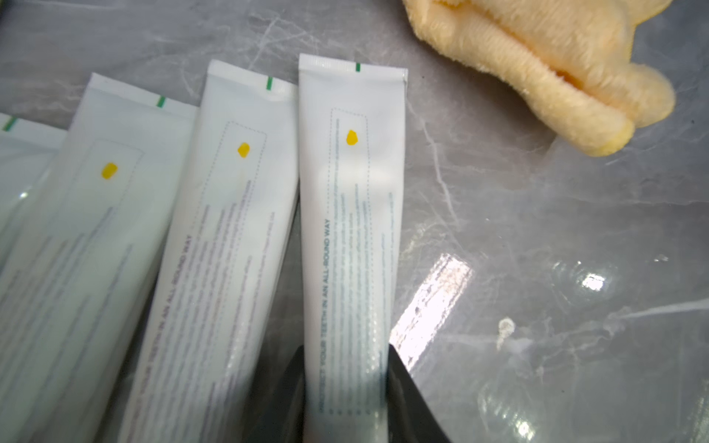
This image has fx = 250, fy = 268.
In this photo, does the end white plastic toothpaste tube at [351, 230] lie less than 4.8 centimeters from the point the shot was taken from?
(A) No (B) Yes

A

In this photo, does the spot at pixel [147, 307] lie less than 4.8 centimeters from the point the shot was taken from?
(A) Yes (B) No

B

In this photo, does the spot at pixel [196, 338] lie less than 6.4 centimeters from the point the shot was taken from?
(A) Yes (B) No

B

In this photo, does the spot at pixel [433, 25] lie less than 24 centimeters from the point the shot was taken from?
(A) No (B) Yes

B

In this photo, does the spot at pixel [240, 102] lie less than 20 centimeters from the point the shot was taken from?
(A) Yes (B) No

A

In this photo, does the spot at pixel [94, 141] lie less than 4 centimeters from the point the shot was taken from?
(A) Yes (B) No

B

